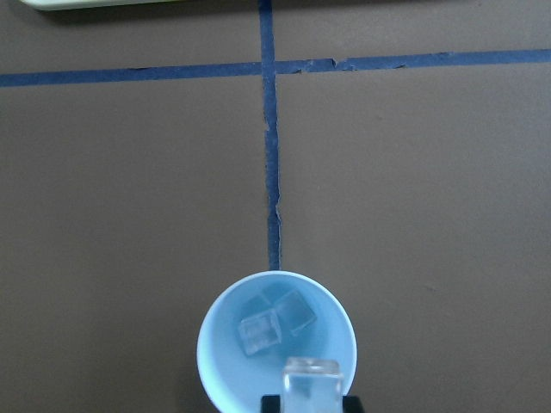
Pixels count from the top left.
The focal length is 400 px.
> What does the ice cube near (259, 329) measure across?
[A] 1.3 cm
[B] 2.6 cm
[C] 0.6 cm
[B]
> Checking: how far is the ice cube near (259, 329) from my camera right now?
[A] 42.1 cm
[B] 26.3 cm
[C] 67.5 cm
[B]
